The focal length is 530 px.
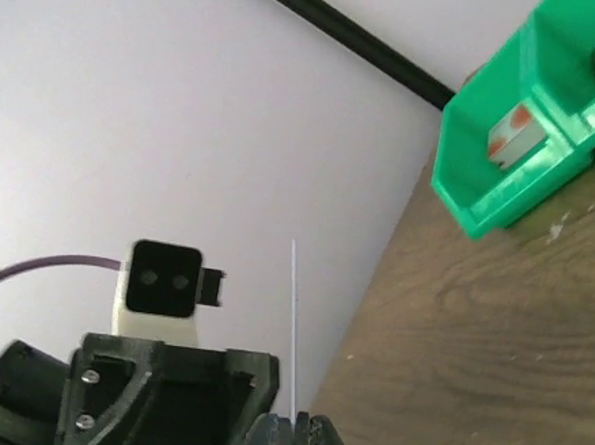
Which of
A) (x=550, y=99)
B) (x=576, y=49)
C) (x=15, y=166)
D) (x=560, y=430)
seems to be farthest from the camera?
(x=15, y=166)

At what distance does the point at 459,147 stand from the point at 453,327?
0.626 feet

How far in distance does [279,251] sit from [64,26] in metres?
0.44

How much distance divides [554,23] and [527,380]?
1.106 ft

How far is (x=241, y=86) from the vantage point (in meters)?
0.82

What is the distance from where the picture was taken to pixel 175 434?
0.26 meters

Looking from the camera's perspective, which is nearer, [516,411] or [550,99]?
[516,411]

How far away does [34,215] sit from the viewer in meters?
0.69

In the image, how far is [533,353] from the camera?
0.37 meters

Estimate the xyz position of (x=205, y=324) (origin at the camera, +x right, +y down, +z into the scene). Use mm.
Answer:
(-129, 144, 734)

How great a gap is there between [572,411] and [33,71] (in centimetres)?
74.9

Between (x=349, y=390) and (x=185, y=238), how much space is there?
31.4 cm

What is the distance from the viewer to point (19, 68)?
72.8 cm

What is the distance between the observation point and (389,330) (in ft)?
1.99

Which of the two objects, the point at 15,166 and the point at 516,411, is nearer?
the point at 516,411

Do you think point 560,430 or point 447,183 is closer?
point 560,430

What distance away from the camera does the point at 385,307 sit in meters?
0.65

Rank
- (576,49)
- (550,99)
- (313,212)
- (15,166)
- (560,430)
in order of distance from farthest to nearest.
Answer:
(313,212), (15,166), (576,49), (550,99), (560,430)

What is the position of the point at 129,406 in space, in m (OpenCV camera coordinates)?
(-0.068, 0.075, 0.208)

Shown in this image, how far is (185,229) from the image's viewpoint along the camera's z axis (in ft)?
2.47

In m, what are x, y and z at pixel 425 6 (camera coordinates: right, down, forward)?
(0.185, -0.311, 0.786)

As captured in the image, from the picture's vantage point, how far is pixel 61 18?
29.93 inches

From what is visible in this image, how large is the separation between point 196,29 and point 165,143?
19.1 centimetres
